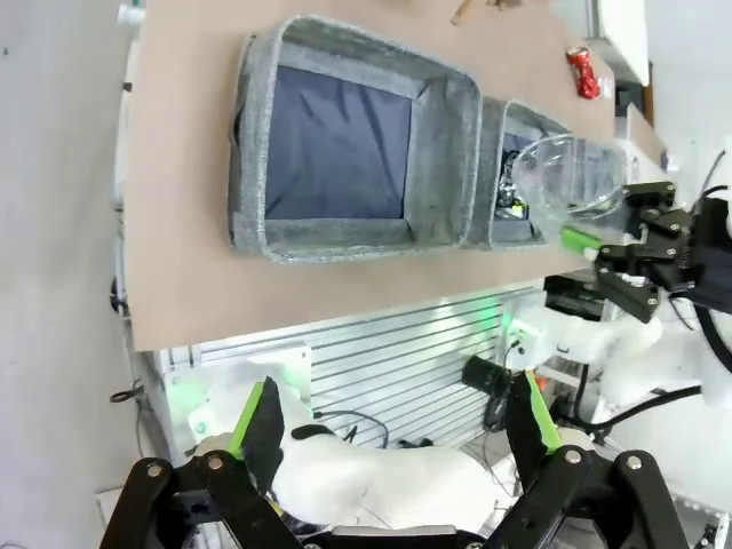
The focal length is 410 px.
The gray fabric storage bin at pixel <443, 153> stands 8 centimetres high.
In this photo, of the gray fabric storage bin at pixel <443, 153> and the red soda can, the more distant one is the red soda can.
